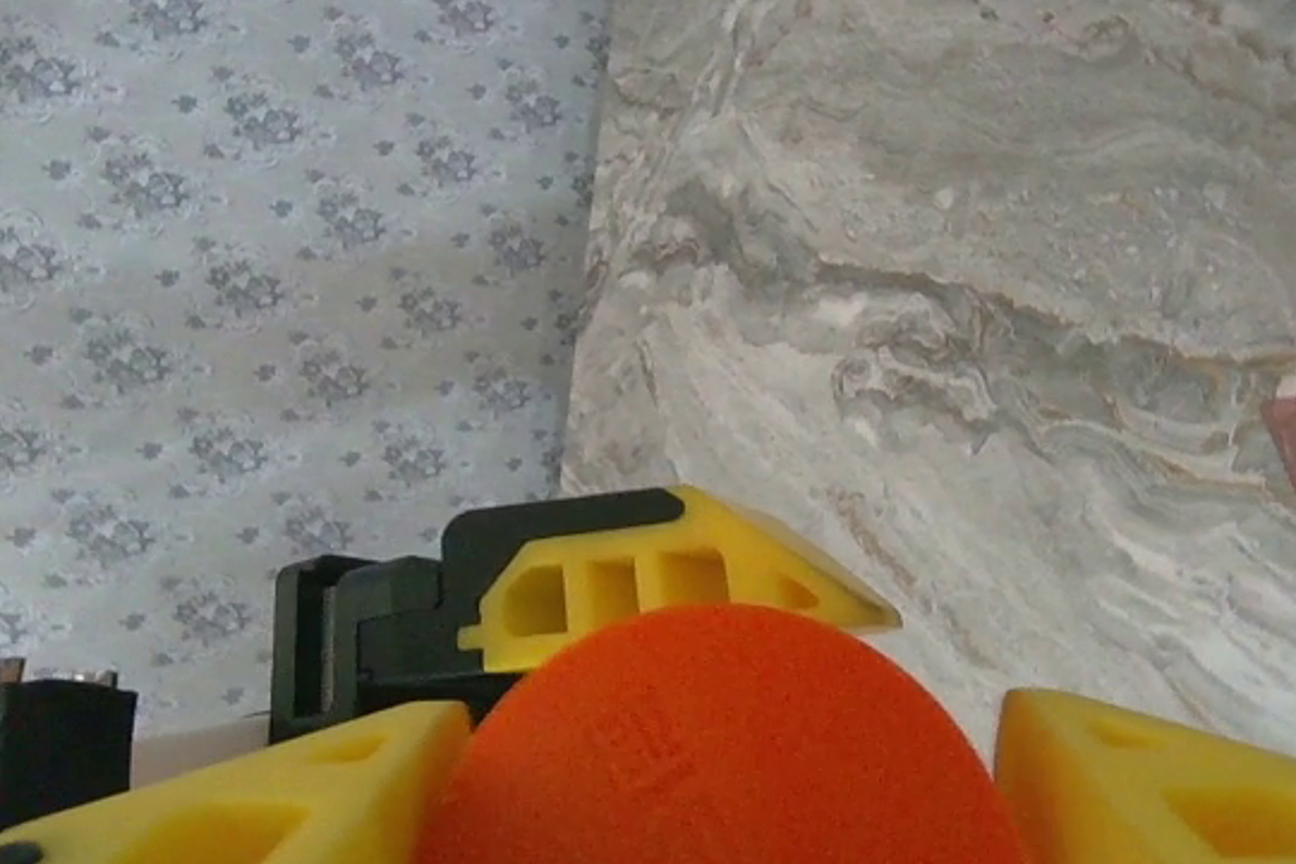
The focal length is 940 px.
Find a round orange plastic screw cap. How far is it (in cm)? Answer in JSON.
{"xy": [731, 781], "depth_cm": 7.1}
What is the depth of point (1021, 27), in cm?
39.8
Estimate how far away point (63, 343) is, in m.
0.589
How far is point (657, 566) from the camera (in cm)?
14.3
